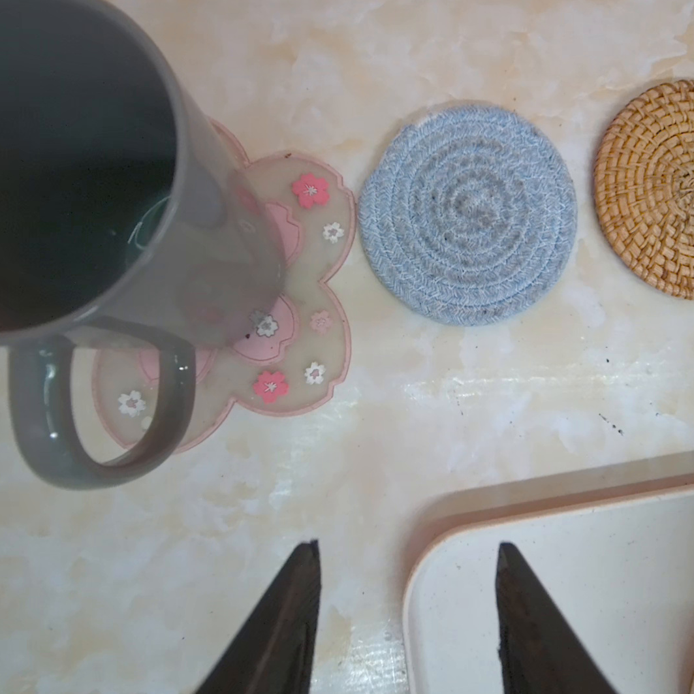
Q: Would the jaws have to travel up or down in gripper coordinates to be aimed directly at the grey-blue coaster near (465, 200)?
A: Shift up.
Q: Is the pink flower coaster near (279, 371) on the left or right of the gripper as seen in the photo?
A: Left, no doubt.
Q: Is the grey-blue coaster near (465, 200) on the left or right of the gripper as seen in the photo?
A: Right, no doubt.
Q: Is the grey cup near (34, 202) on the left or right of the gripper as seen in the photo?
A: Left, no doubt.
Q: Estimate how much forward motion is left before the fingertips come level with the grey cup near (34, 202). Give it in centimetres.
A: 8.7 centimetres along the approach axis.
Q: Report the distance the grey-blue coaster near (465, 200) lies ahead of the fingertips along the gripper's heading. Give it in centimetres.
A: It's 15.5 centimetres.
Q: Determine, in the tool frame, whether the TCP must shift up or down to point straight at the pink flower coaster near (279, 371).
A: Move down.
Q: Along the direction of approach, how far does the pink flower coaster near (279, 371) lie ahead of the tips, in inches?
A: Approx. 4.4 inches.
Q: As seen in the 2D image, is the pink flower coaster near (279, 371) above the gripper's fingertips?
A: Yes.
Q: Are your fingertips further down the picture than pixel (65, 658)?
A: No.
